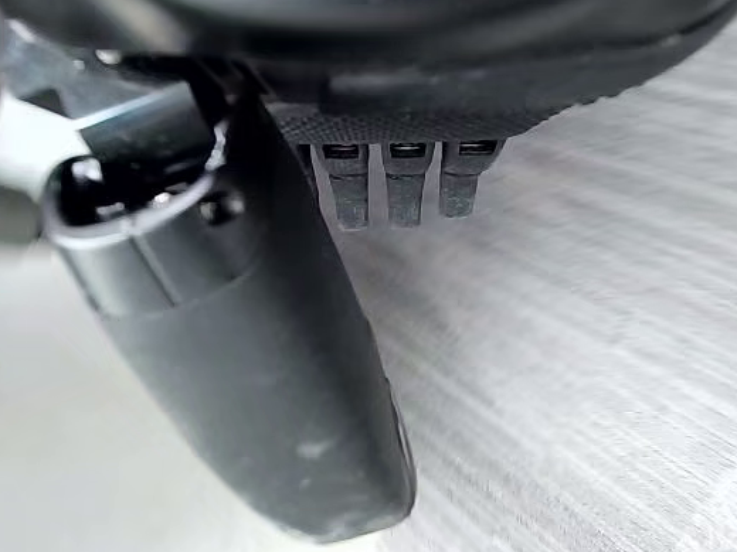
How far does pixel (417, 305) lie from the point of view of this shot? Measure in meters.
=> 0.705
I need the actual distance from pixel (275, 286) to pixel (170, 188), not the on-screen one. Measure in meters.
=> 0.018
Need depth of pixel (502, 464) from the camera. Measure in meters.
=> 0.609
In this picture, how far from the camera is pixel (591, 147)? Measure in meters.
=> 0.574
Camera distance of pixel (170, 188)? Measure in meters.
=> 0.053
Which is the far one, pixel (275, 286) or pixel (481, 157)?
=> pixel (481, 157)
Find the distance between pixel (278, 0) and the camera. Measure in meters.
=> 0.041
